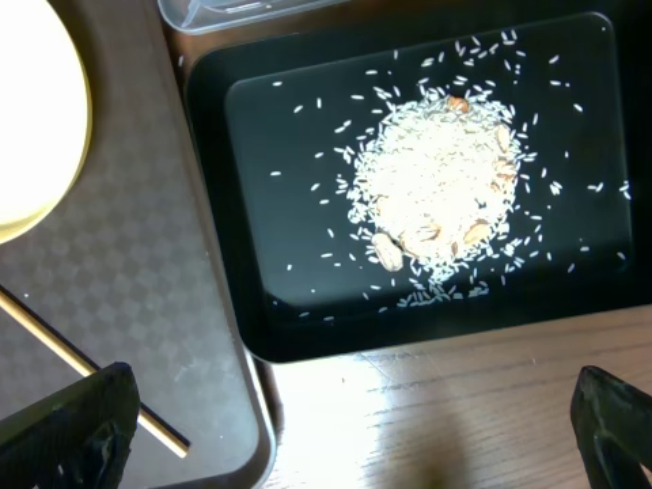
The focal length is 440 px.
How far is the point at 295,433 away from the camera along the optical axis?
32.3cm

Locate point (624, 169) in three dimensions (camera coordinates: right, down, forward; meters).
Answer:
(0.193, -0.049, 0.272)

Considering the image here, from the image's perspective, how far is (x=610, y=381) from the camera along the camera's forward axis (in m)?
0.082

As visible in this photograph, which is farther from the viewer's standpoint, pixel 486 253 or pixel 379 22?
pixel 486 253

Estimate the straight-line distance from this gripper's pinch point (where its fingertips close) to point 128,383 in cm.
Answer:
4.7

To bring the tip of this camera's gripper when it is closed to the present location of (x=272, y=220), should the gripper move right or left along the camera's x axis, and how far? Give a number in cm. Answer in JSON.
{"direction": "left", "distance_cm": 4.0}

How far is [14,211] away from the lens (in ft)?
1.010

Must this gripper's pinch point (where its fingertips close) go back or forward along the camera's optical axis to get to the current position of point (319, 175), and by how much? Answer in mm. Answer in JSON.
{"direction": "forward", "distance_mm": 194}

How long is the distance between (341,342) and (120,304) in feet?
0.514

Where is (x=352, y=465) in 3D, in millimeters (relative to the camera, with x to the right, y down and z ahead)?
(20, 163, 324)

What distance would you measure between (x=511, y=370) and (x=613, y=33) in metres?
0.228

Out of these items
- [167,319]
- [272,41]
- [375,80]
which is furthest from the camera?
[167,319]

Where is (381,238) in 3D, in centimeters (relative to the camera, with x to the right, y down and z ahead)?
(3.7, -0.4, 29.1)

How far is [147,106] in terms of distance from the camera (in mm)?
290

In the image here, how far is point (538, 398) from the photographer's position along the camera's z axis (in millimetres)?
305

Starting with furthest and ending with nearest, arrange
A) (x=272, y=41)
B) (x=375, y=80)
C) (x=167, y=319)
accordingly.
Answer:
(x=167, y=319) → (x=375, y=80) → (x=272, y=41)

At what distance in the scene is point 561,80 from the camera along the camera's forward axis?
26.6cm

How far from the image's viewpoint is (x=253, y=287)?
0.977 ft

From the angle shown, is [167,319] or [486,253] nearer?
[486,253]

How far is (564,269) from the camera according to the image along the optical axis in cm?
28.6

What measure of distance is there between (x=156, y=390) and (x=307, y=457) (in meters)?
0.119

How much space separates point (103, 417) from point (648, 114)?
0.309m

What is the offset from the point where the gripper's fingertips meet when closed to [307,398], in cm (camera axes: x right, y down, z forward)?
(-1.8, 7.6, 22.3)

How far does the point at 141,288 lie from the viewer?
31.0cm

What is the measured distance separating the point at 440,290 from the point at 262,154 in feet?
0.488

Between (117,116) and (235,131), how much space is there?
0.078 meters

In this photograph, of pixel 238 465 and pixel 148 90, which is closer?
pixel 148 90
